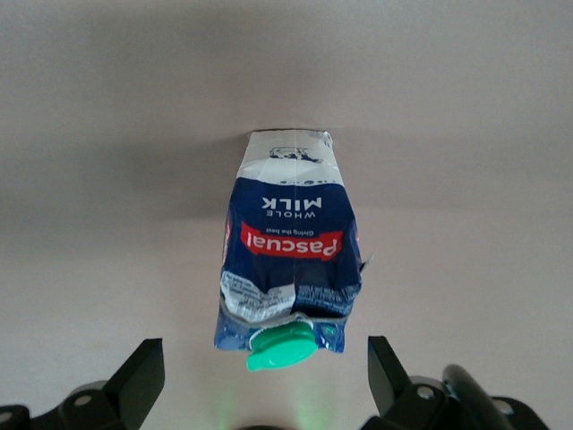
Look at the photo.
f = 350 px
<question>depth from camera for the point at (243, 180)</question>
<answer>219 millimeters</answer>
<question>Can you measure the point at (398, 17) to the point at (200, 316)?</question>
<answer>386 millimeters</answer>
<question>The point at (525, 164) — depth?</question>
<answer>333 millimeters</answer>
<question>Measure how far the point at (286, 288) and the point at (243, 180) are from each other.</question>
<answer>95 millimeters</answer>
